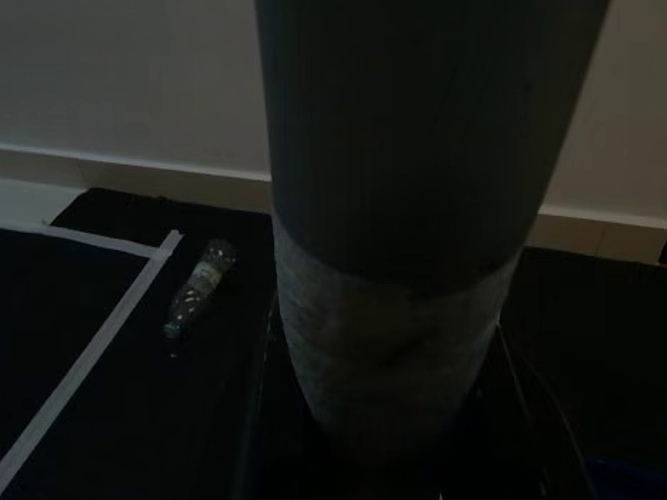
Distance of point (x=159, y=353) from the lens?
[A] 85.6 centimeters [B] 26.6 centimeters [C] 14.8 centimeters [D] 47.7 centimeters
A
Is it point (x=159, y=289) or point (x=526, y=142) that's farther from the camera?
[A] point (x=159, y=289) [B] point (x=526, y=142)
A
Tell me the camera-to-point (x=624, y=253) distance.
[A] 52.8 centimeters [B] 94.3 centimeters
B
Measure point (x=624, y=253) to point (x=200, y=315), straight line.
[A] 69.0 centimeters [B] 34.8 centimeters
A
